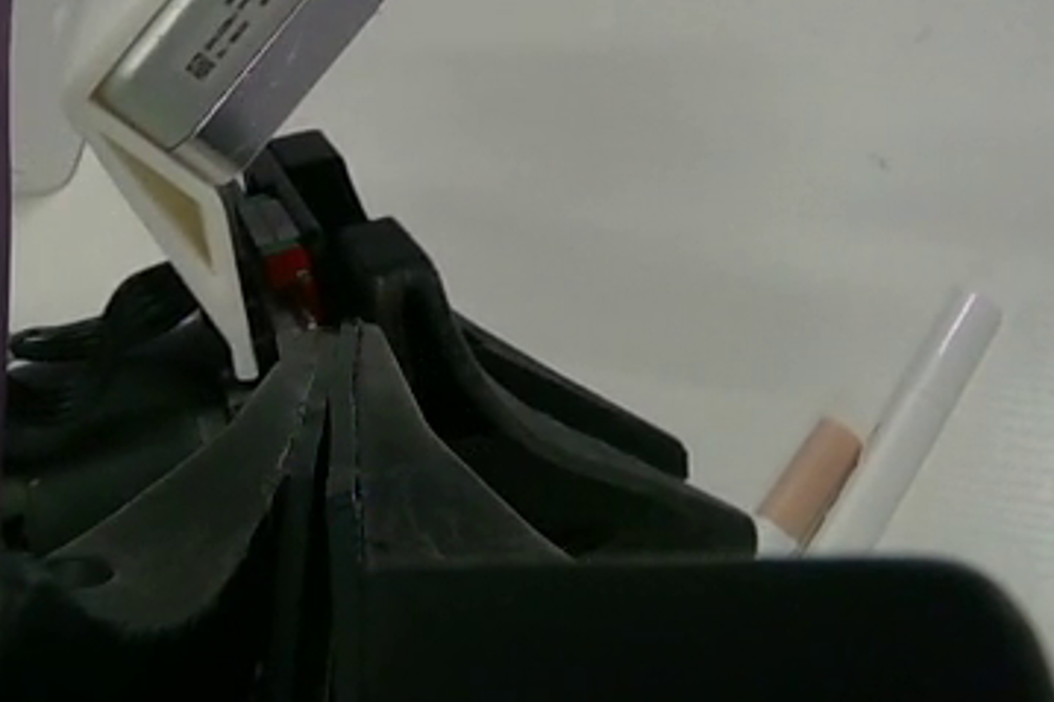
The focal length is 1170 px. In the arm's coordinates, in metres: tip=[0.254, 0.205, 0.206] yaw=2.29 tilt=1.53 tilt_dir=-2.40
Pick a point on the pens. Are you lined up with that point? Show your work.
Pens: pixel (891, 433)
Going straight down, the gripper lands at: (760, 682)
Gap right in the image ≈ 0.044 m
Gap up in the image ≈ 0.050 m
Image right, in the arm's axes = (cos(yaw), sin(yaw)) = (cos(2.29), sin(2.29)) = (-0.659, 0.752)
Image up, in the arm's axes = (-sin(yaw), cos(yaw)) = (-0.752, -0.659)
Move = gap right × image right + gap up × image up = 0.044 × (-0.659, 0.752) + 0.050 × (-0.752, -0.659) = (-0.067, 0.000) m
Goal = tip + move = (0.254, 0.205) + (-0.067, 0.000) = (0.187, 0.205) m
Length of the move = √((-0.067)² + 0.000²) = 0.067 m
Lined up (within 0.02 m)? 0.067 ≥ 0.02, so no
